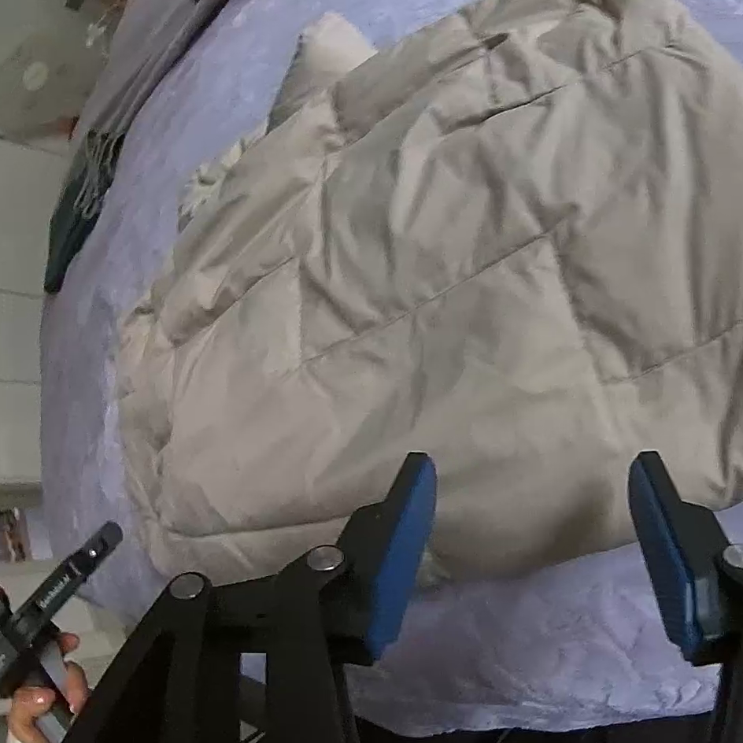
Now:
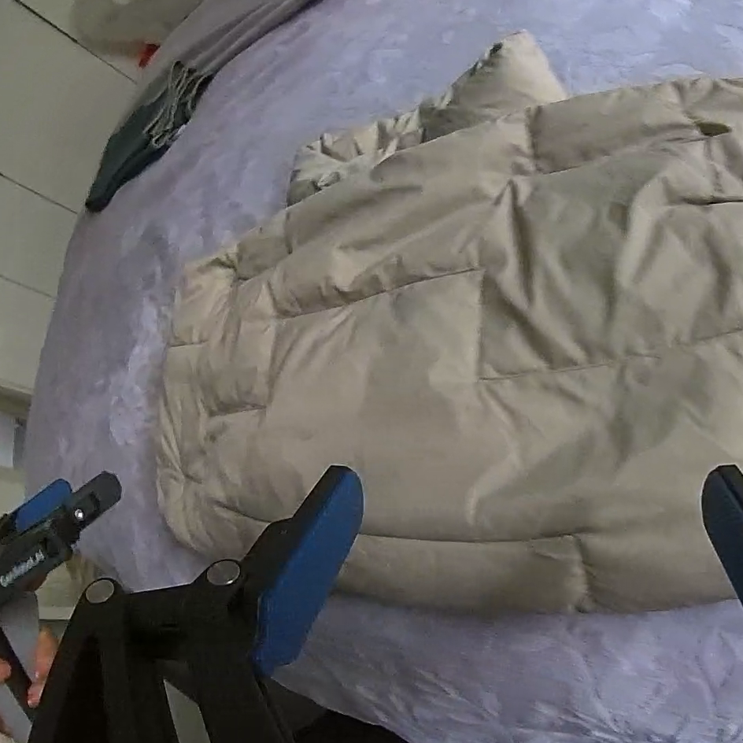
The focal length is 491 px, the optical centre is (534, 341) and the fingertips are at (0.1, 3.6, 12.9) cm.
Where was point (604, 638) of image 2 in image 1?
[488, 605]
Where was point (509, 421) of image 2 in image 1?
[329, 397]
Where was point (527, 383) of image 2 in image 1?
[339, 355]
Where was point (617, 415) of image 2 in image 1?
[418, 368]
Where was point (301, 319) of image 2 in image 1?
[187, 344]
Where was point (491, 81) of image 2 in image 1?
[300, 71]
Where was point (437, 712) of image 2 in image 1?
[384, 695]
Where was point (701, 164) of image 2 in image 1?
[479, 81]
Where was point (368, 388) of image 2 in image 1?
[229, 394]
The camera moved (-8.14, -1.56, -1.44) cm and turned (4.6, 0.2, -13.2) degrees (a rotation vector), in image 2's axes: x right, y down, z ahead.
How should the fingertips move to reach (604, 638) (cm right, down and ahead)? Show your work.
In image 1: (488, 605)
Lens distortion: too large to triangulate
Depth by eye ≈ 20.0 cm
Right of the camera ≈ 3.3 cm
Down from the camera ≈ 14.1 cm
From the fingertips = (right, down, depth) − fingertips = (3.3, 14.1, 20.0) − (0.1, 3.6, 12.9) = (3.2, 10.5, 7.1) cm
Between the fingers? no
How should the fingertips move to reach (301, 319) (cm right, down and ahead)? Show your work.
In image 1: (187, 344)
Lens distortion: too large to triangulate
Depth by eye ≈ 27.1 cm
Right of the camera ≈ -14.1 cm
Down from the camera ≈ -1.3 cm
From the fingertips = (right, down, depth) − fingertips = (-14.1, -1.3, 27.1) − (0.1, 3.6, 12.9) = (-14.2, -4.9, 14.2) cm
Between the fingers? no
